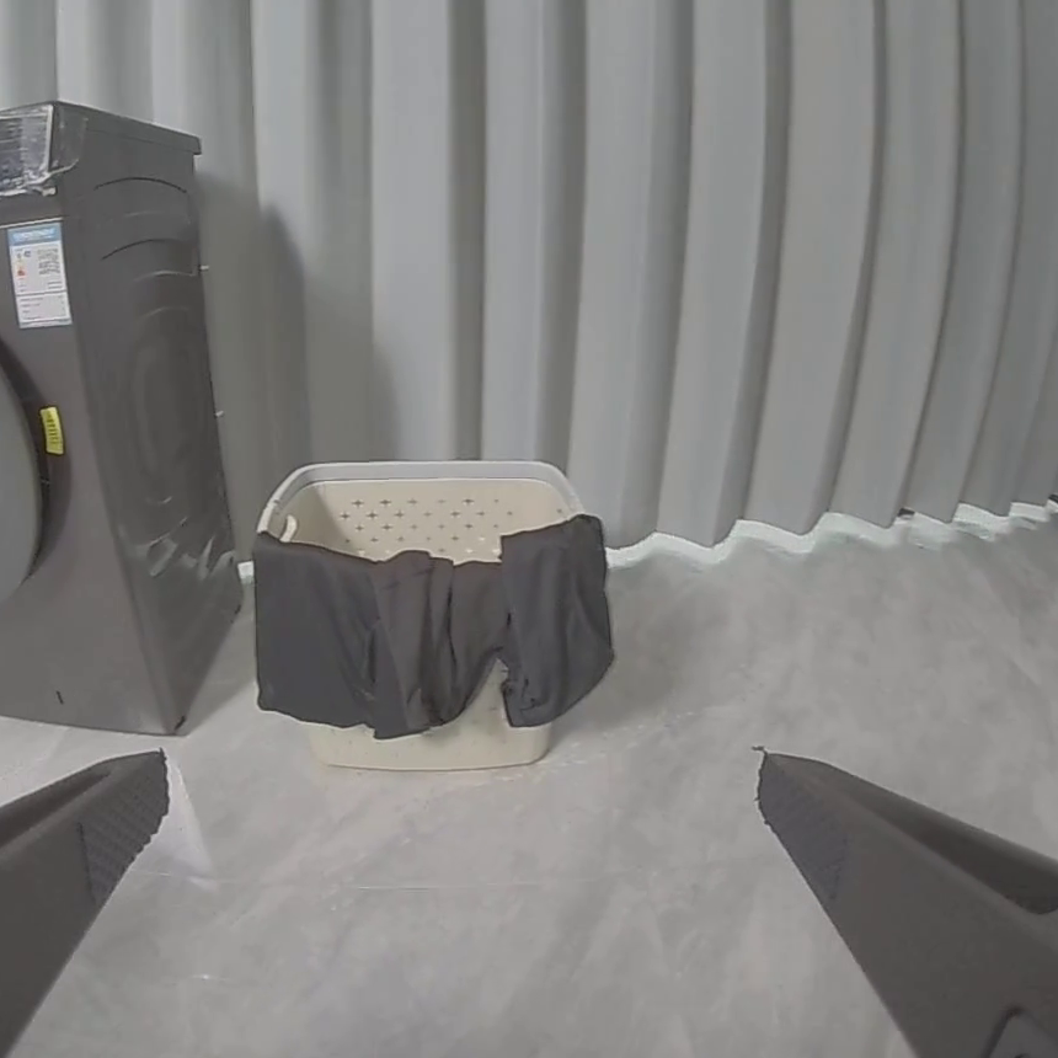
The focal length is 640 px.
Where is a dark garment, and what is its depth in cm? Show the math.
Position in the image: (386, 647)
Endpoints: (256, 641), (610, 619)
Span in pixels = sqrt((610 - 256)^2 + (641 - 619)^2) = 355 px
True span ≈ 40.2 cm
Distance from the camera = focal length * true span / span in pixels = 640 * 40.2 / 355 = 72.5 cm
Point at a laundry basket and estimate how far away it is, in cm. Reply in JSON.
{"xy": [378, 509], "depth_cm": 92.8}
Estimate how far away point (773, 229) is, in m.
1.147
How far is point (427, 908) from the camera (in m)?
0.606
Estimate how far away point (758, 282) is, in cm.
115.4
